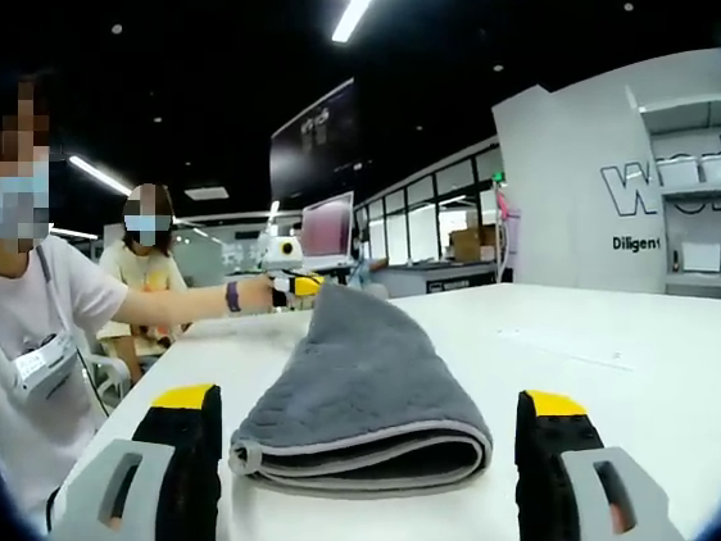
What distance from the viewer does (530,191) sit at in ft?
7.242

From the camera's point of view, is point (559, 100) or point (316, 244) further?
point (559, 100)

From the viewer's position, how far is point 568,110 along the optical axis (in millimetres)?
1685

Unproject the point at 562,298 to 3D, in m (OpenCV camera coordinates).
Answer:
(0.602, 0.084, 0.651)

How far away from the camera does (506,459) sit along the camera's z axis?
14.0 centimetres

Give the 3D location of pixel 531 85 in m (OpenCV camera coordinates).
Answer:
(1.712, -1.856, 1.853)

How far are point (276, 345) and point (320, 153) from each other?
704 millimetres

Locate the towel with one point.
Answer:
(354, 346)

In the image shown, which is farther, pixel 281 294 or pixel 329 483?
pixel 281 294

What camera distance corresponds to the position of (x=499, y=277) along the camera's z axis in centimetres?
249.7

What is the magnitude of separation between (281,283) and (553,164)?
2661 mm

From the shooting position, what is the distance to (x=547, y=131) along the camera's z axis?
1934 mm

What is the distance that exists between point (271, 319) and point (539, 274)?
2.470 metres

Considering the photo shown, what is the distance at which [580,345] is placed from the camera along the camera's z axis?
304 millimetres

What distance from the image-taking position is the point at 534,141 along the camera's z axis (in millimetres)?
2072

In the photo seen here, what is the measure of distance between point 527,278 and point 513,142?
140.4 centimetres

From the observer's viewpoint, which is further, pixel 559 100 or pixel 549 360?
pixel 559 100

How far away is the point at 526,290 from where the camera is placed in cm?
85.9
